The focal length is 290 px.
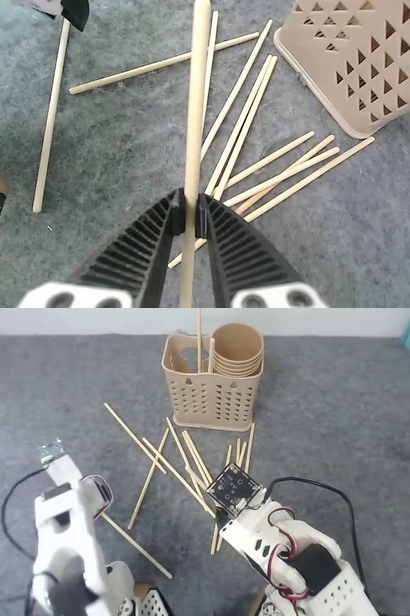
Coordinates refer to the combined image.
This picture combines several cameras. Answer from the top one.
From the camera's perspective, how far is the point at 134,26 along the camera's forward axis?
0.941ft

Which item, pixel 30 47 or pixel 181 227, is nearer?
pixel 181 227

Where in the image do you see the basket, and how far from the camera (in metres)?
(346, 64), 0.252 metres

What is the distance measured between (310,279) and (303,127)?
5.39 inches

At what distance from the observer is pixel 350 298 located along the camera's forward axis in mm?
240

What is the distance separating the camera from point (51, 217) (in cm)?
22.2

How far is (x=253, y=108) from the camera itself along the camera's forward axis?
0.275m

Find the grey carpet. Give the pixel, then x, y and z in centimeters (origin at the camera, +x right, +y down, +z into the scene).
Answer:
(128, 148), at (-7.1, -0.6, 24.8)

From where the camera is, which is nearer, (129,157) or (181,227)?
(181,227)

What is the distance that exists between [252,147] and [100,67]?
15.9 cm

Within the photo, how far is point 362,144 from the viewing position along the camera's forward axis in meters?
0.285

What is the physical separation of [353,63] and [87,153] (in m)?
0.237

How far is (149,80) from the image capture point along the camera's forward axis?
27.1 centimetres

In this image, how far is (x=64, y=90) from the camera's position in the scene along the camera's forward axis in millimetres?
254

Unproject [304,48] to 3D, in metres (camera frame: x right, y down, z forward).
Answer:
(0.091, -0.103, 0.284)

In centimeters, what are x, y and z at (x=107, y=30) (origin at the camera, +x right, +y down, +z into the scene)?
(-10.1, -11.9, 28.1)

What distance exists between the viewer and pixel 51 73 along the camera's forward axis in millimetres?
258

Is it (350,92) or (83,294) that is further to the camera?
(350,92)

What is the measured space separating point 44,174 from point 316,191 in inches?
9.09
